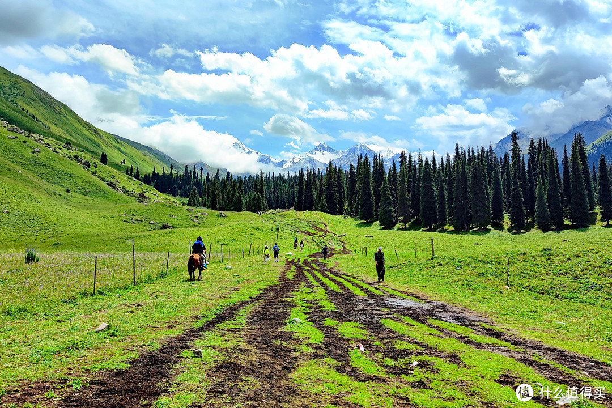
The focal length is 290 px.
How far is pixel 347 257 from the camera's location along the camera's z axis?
4500cm

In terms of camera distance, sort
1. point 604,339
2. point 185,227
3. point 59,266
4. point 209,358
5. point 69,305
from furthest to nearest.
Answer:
point 185,227 → point 59,266 → point 69,305 → point 604,339 → point 209,358

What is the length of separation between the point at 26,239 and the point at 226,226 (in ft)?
134

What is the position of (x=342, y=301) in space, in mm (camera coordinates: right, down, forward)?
(2216, 5891, 17500)

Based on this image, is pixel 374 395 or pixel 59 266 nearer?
pixel 374 395

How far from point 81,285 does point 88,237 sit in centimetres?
5570

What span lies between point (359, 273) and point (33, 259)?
28.9m

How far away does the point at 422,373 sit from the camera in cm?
781

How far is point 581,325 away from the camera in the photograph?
12.6m

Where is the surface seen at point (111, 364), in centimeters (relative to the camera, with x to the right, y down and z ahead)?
(-520, 430, 773)

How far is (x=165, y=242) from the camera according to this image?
5494 centimetres

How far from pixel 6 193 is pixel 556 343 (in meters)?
114

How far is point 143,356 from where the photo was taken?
8500 mm

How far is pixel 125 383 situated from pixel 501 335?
1278 cm

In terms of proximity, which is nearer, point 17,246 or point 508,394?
point 508,394

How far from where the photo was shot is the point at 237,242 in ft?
188

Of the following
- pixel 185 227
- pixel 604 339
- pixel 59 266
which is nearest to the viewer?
pixel 604 339

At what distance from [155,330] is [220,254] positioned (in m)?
31.9

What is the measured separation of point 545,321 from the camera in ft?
44.2

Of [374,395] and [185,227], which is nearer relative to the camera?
[374,395]

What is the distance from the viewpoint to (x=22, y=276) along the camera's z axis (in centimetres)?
1775

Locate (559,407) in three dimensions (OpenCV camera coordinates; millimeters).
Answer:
(5573, 4464, 6344)

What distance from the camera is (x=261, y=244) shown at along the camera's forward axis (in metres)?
57.2
